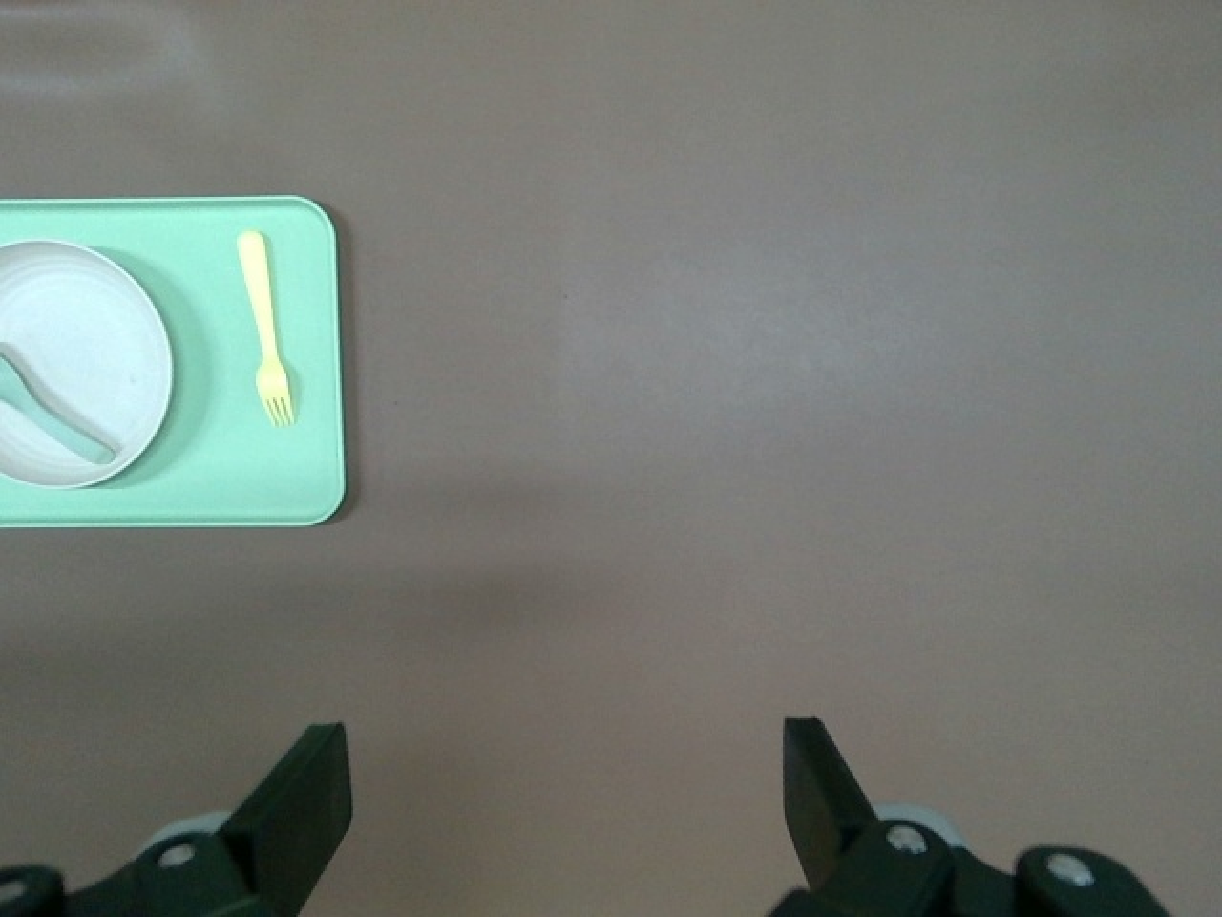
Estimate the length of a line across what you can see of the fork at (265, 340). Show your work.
Real span ≈ 15.6 cm
Opposite edges: (247, 232), (279, 424)
Apparent span = √((279 - 247)² + (424 - 232)²) = 195 px
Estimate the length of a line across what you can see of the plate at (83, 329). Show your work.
Real span ≈ 18.8 cm
Opposite edges: (86, 249), (86, 484)
Apparent span = 484 - 249 = 235 px
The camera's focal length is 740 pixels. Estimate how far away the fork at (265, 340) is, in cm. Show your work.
Depth = focal length × real span / apparent span = 740 × 15.6 / 195 = 59.2 cm
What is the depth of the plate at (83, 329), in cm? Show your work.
Depth = focal length × real span / apparent span = 740 × 18.8 / 235 = 59.2 cm
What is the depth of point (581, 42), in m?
0.57
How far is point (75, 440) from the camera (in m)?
0.59
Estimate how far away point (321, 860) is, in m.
0.14
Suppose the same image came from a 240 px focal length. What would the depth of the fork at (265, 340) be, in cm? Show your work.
Depth = focal length × real span / apparent span = 240 × 15.6 / 195 = 19.2 cm
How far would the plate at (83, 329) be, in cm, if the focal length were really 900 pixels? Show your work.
Depth = focal length × real span / apparent span = 900 × 18.8 / 235 = 72.0 cm
